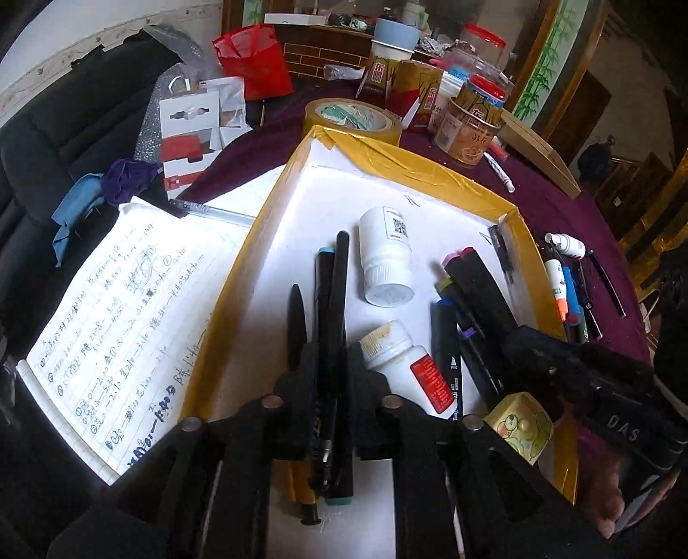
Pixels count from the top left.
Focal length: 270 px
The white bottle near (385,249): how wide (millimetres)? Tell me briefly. That'd be about 31 millimetres.
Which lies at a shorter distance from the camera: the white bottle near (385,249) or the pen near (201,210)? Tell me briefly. It's the white bottle.
